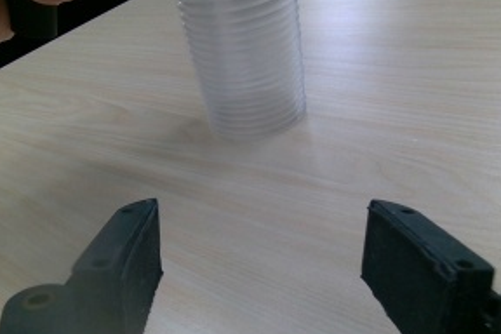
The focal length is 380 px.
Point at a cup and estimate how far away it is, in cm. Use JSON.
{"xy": [240, 26], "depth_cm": 20.3}
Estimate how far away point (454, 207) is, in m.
0.175
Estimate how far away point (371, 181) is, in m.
0.199
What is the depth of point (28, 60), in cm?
48.1
